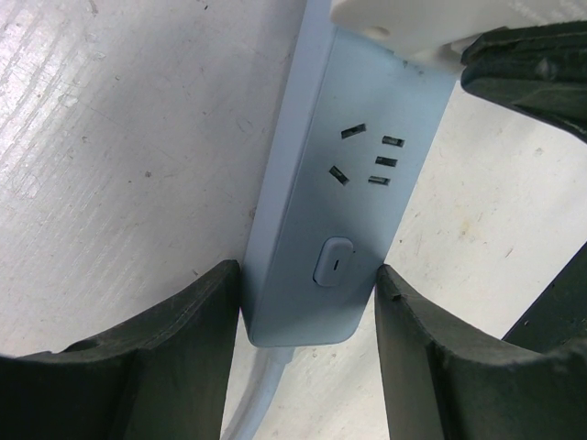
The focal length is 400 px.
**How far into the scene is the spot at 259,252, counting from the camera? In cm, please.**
13.1 centimetres

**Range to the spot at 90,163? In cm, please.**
12.1 centimetres

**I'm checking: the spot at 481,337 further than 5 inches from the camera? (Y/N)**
N

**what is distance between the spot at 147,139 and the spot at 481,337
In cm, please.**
10.6 centimetres

